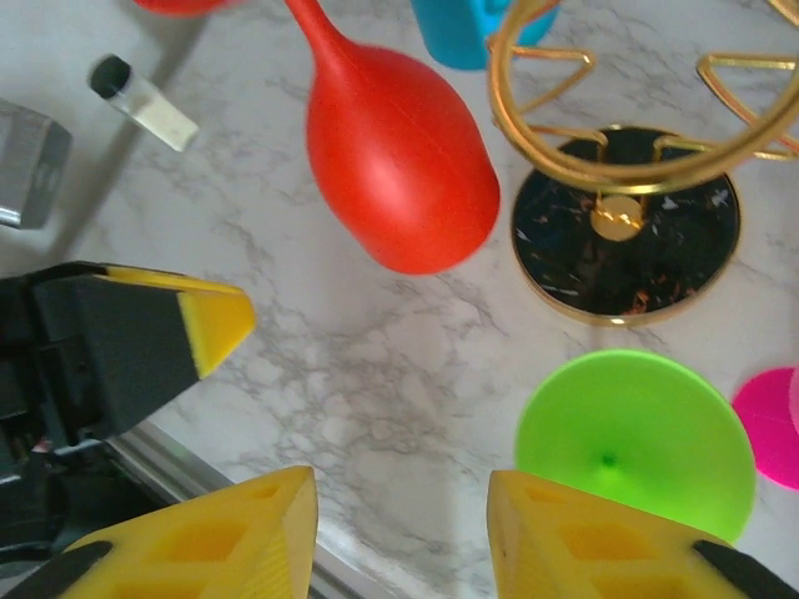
From the viewpoint of someone looking out from the camera, is the green bowl at (626, 427) on their left or right?
(A) right
(B) left
Answer: (A) right
In a per-half count of items, which half's total, left or right, does the green bowl at (626, 427) not add to?
(A) left
(B) right
Answer: (A) left
